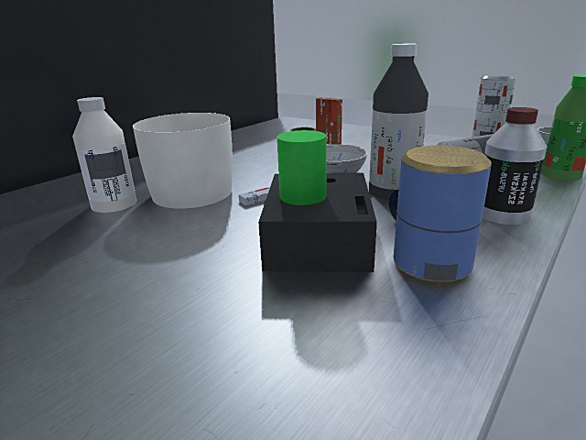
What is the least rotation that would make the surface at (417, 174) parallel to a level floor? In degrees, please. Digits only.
90
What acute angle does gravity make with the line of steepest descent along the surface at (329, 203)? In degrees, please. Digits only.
89
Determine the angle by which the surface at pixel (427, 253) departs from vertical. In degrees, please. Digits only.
0
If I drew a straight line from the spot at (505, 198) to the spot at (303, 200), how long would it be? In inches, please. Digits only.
9.4
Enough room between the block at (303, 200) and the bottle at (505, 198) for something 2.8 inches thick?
yes
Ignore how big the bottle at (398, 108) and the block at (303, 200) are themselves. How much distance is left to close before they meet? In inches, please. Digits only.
2.3
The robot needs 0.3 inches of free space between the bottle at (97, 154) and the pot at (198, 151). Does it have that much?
yes
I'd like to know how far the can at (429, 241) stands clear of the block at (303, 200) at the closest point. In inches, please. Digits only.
0.8
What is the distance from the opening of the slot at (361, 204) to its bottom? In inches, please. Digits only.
0.4
